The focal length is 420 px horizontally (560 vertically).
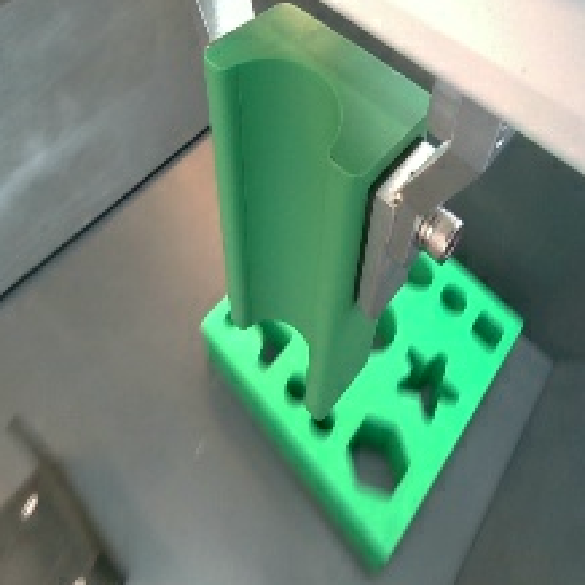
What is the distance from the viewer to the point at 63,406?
420 millimetres

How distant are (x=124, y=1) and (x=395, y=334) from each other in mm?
471

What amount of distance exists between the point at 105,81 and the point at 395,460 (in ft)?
1.59

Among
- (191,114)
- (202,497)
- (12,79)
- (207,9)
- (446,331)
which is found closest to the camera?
(207,9)

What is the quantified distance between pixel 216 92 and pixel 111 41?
495 millimetres

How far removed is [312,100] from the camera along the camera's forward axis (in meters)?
0.13

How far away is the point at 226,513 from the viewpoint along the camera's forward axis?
382mm

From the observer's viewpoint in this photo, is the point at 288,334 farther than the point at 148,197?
No

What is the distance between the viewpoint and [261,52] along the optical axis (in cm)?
13.0

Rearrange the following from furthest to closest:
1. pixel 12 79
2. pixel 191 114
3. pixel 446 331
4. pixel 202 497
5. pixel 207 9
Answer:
pixel 191 114
pixel 12 79
pixel 446 331
pixel 202 497
pixel 207 9

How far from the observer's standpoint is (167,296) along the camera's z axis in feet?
1.58

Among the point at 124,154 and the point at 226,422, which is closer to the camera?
the point at 226,422

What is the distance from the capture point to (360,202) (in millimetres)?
109

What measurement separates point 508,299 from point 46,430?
50.1 centimetres

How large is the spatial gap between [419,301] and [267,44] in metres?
0.33

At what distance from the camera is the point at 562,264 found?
1.374ft

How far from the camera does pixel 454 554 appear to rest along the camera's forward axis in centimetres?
37.2

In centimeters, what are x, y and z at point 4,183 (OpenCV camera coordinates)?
(-33.1, -9.4, 47.2)

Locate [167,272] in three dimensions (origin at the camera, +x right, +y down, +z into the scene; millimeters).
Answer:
(-149, -18, 498)

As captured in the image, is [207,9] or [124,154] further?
[124,154]

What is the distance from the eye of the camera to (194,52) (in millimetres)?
597

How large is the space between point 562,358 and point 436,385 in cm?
15.6

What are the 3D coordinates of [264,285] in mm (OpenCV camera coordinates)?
(-12, -2, 180)
